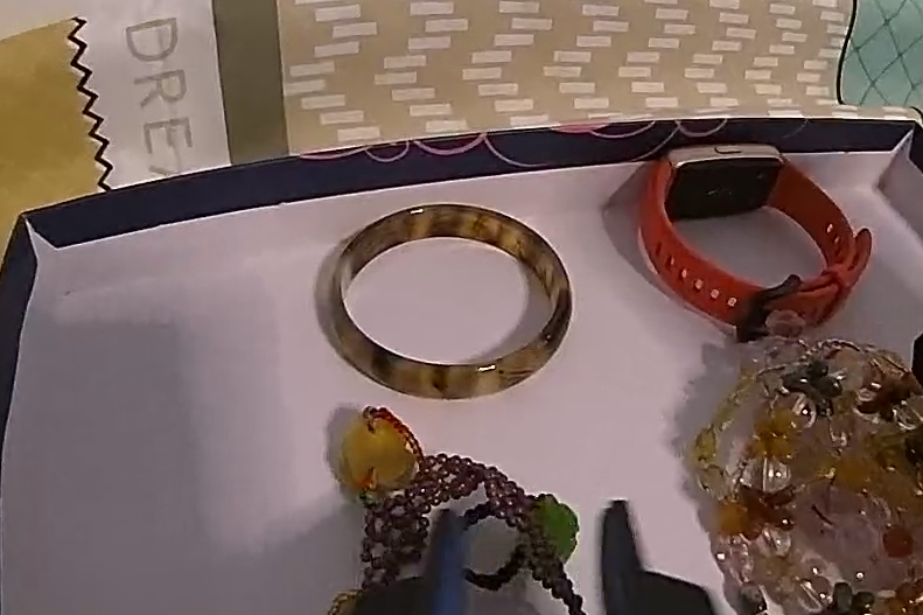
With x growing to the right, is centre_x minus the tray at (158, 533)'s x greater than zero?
yes
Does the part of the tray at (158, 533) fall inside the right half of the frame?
no
